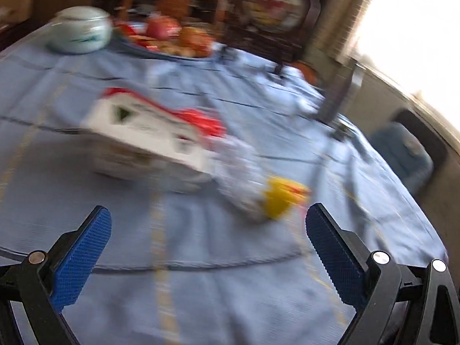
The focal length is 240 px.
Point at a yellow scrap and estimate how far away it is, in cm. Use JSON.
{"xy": [281, 200], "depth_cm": 24.4}
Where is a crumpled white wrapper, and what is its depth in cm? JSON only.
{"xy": [240, 171], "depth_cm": 27.1}
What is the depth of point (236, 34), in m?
0.694
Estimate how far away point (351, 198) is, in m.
0.335
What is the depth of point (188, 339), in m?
0.124
